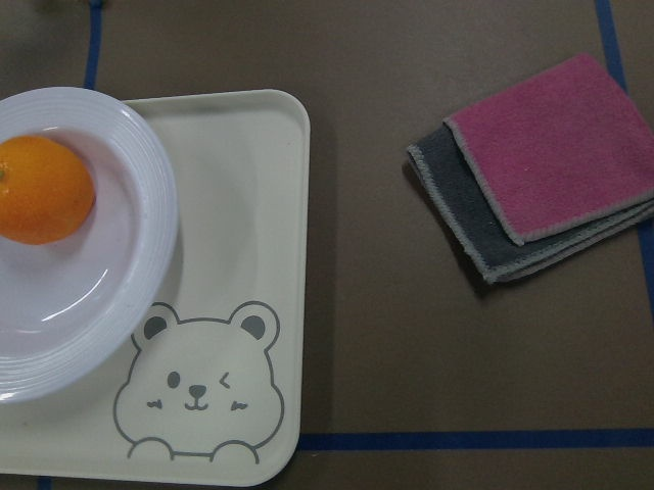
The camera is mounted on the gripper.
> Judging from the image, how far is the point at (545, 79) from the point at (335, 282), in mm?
197 mm
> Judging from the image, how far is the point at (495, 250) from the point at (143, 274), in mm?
228 mm
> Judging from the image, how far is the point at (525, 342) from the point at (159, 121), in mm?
303 mm
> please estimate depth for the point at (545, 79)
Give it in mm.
318 mm
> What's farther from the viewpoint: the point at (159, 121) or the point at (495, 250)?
the point at (159, 121)
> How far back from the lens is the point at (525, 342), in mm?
287 mm
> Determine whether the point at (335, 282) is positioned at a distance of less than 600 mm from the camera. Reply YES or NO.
YES
